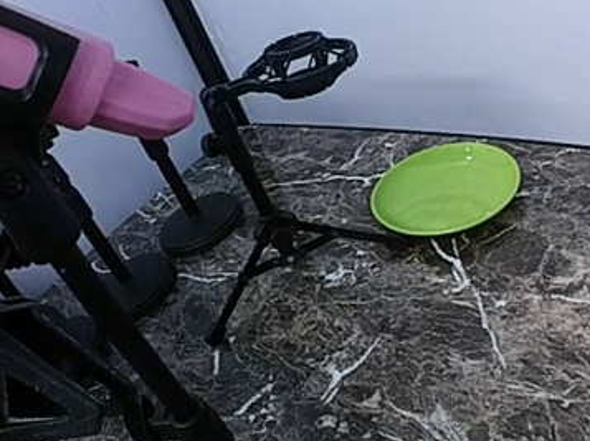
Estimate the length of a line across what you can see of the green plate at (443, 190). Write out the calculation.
Real size ~ 14.9 cm
Edges: (373, 208), (519, 171)
Size in the image = sqrt((519 - 373)**2 + (208 - 171)**2) = 151 px
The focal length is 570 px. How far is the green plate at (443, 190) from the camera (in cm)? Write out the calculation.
Depth = focal length * real size / size in the image = 570 * 14.9 / 151 = 56.2 cm
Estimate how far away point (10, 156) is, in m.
0.170
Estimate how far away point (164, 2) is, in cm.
84.0
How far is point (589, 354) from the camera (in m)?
0.344
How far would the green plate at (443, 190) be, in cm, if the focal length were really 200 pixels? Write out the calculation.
Depth = focal length * real size / size in the image = 200 * 14.9 / 151 = 19.7 cm
